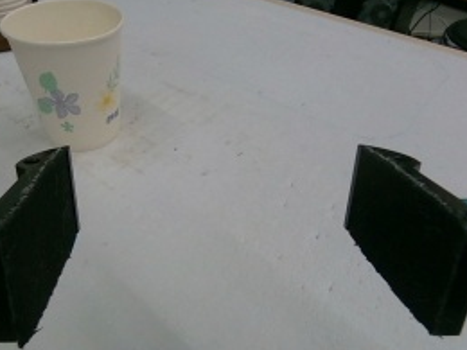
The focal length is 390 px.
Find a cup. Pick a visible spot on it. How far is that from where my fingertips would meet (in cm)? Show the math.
Where the fingertips would meet: pixel (211, 214), depth ~ 11.2 cm
Cup: pixel (35, 26), depth ~ 25.1 cm
Ahead = object depth - fingertip depth = 25.1 - 11.2 = 13.9 cm
Right of the fingertips ~ -10.3 cm
Down from the fingertips ~ -11.3 cm
Total distance = sqrt(ahead**2 + right**2 + down**2) = sqrt(13.9**2 + (-10.3)**2 + (-11.3)**2) = 20.7 cm
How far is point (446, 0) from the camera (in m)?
2.220
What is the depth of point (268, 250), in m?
0.210
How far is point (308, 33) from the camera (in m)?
0.423
